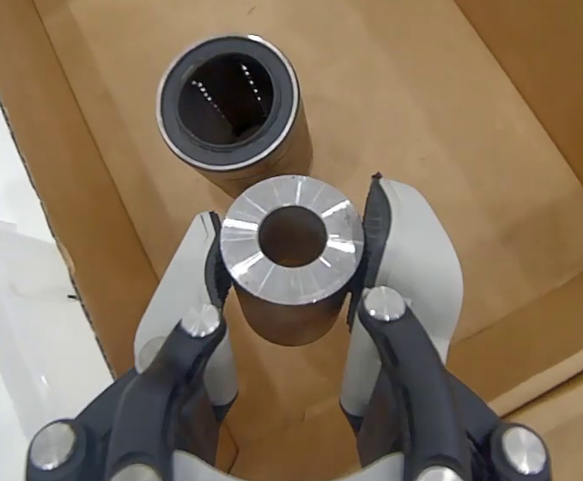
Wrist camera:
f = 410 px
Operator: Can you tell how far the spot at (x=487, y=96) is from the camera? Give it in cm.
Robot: 19.1 cm.
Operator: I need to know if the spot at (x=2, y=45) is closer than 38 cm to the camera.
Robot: Yep.
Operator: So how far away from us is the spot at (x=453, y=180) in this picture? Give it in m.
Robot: 0.191 m.
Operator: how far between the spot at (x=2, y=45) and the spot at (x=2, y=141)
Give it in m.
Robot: 0.075 m.
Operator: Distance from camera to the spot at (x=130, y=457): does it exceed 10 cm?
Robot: Nope.
